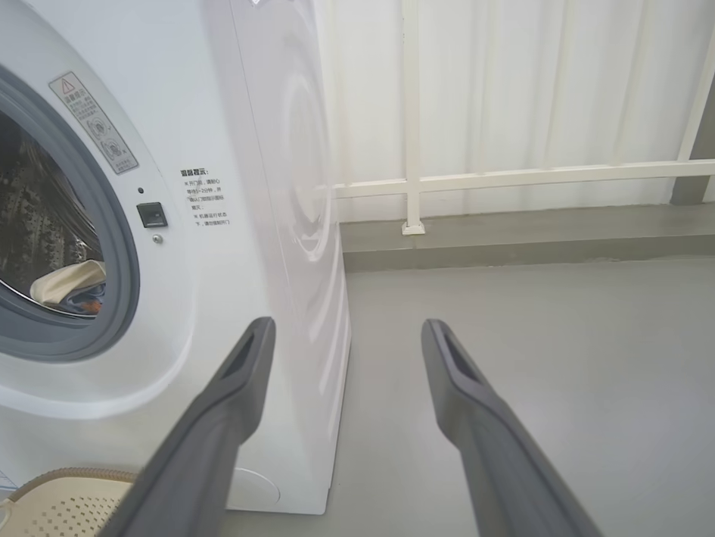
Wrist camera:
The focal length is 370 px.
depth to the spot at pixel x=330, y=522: 51.5 cm
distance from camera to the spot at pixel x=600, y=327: 87.2 cm
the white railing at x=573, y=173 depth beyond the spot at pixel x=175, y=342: 82.4 cm
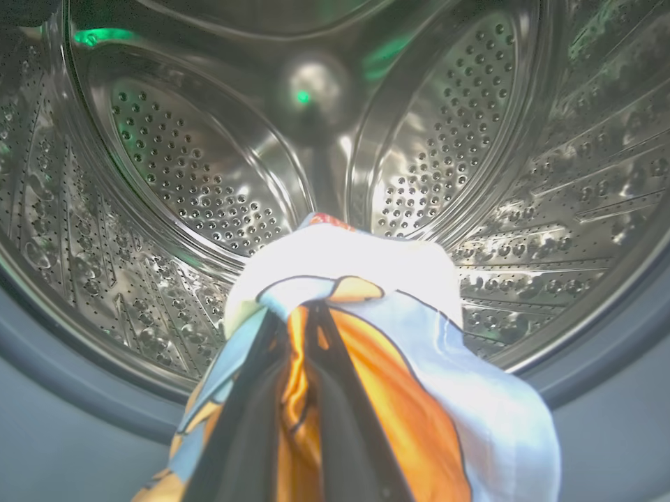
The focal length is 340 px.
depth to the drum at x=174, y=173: 40.7 cm
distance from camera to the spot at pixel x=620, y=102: 30.8 cm
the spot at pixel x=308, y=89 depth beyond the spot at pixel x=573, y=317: 16.5 cm
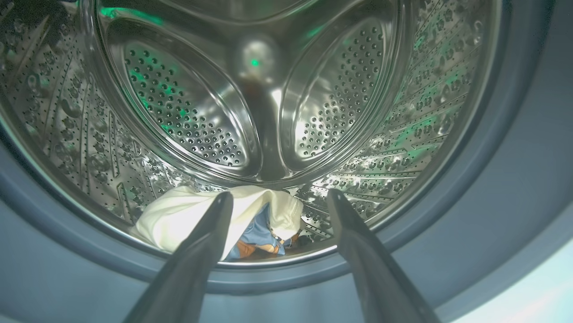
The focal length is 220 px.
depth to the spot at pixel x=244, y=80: 37.7 cm
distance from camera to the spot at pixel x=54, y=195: 14.4 cm
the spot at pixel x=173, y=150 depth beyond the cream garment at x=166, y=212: 25.4 cm
